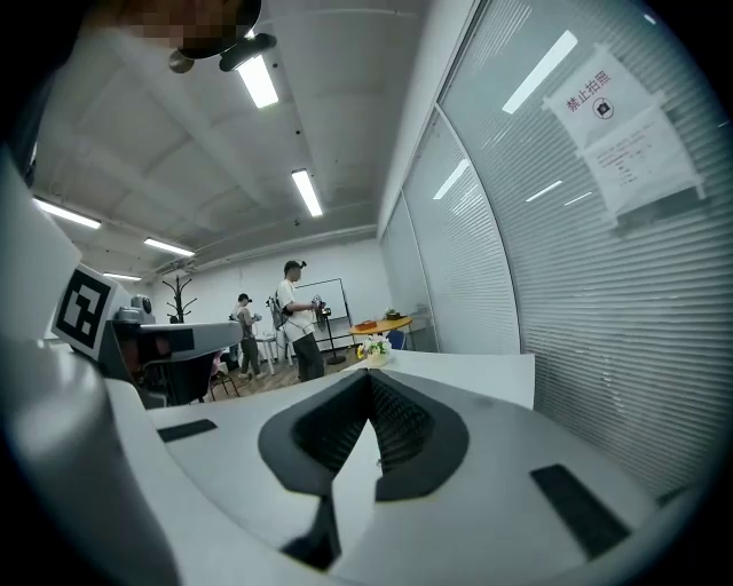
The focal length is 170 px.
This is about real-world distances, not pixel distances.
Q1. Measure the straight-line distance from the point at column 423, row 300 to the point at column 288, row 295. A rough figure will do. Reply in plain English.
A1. Just about 172 cm.

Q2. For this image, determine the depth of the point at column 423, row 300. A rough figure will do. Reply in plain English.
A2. 216 cm.

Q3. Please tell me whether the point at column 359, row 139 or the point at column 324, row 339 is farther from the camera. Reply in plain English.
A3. The farther one is the point at column 324, row 339.

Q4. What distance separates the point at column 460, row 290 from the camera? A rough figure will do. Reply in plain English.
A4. 129 cm, roughly.

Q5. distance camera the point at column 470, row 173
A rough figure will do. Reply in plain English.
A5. Close to 87 cm.

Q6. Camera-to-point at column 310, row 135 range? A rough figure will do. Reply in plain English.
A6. About 226 cm from the camera.

